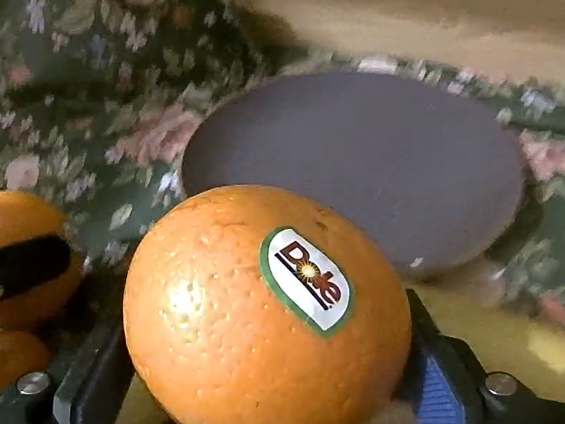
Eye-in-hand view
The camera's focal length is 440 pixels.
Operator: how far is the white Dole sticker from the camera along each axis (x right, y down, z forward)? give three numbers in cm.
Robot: (0.7, 1.6, 8.1)
